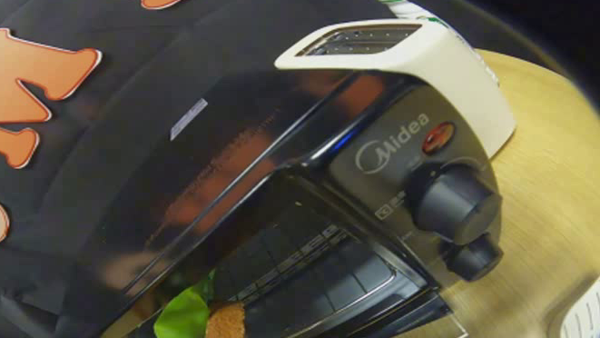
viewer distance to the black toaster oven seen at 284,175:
0.09 m
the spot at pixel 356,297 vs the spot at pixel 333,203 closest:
the spot at pixel 333,203
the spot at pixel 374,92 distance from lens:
0.09 m
